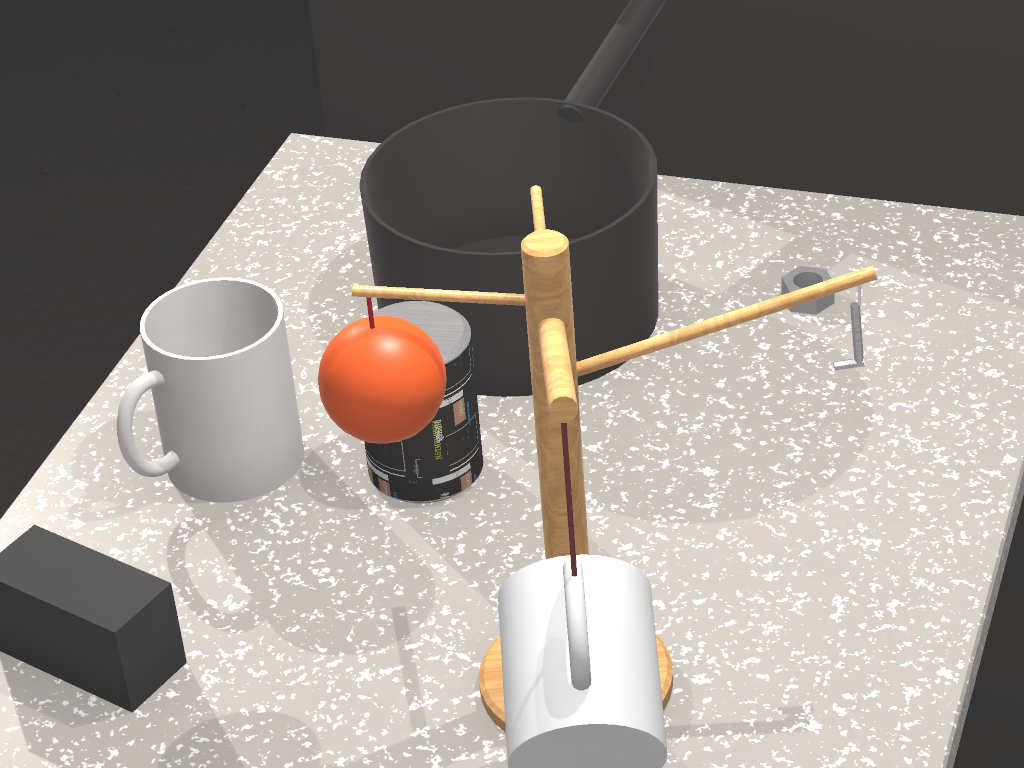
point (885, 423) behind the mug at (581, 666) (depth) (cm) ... 38
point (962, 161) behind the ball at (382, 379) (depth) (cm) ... 62
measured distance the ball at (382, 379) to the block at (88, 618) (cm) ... 27
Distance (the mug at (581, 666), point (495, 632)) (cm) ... 25
